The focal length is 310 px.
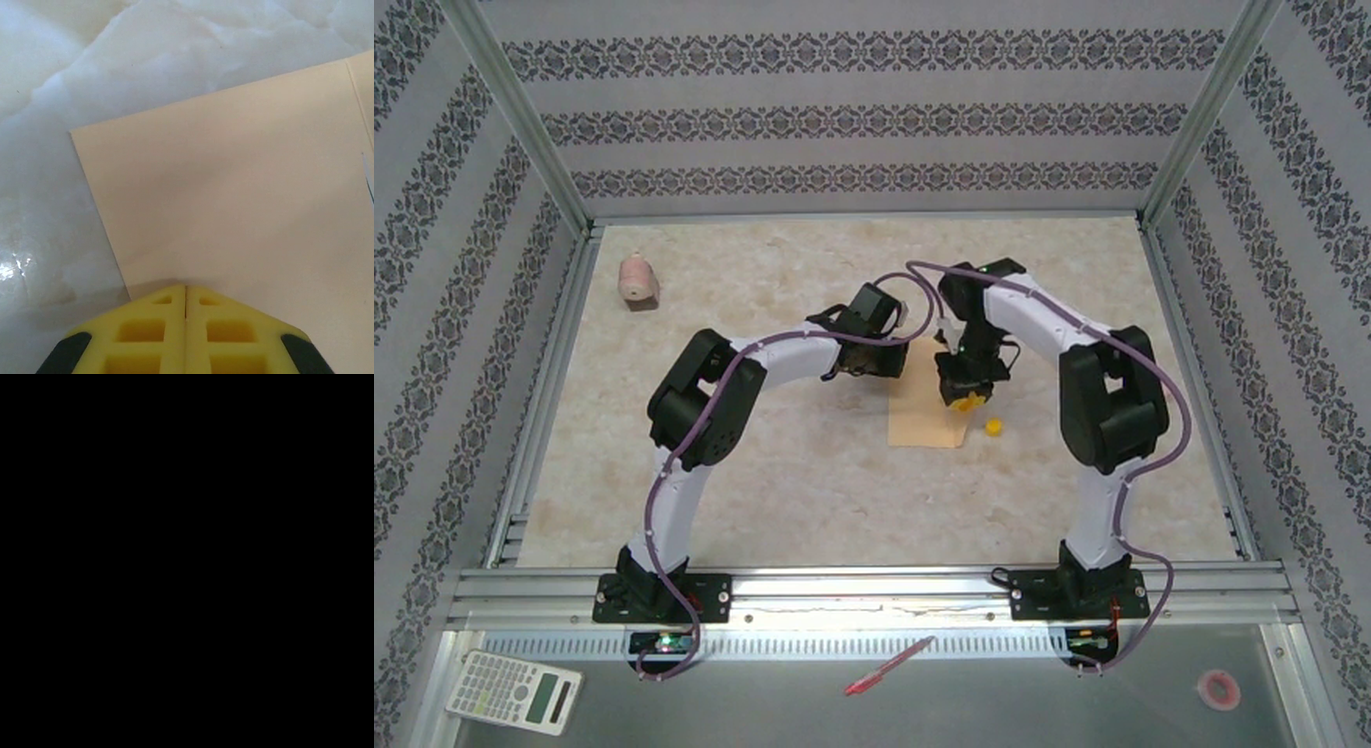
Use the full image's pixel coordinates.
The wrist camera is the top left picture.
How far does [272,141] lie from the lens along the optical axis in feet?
0.355

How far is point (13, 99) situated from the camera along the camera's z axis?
0.083m

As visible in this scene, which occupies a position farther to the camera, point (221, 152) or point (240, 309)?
point (221, 152)

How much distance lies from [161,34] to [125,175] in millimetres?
47

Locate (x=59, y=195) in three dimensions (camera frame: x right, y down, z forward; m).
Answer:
(-0.036, 0.002, 0.086)

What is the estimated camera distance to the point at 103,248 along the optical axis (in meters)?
0.088

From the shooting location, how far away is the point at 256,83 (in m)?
0.108

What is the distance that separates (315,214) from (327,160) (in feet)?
0.070

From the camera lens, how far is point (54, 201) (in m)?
0.085

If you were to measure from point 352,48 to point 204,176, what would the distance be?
8.5 cm

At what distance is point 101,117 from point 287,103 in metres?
0.066

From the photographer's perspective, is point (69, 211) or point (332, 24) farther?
point (332, 24)

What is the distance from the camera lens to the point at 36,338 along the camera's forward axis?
82 mm

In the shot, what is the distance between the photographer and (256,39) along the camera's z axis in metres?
0.110

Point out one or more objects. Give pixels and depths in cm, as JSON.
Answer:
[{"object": "desk", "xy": [18, 117], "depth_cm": 8.4}]

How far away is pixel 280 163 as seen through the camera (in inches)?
4.27

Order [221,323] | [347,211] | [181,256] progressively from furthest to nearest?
[347,211] → [181,256] → [221,323]

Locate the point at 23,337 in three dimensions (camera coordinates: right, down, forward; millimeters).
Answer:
(-44, 40, 81)
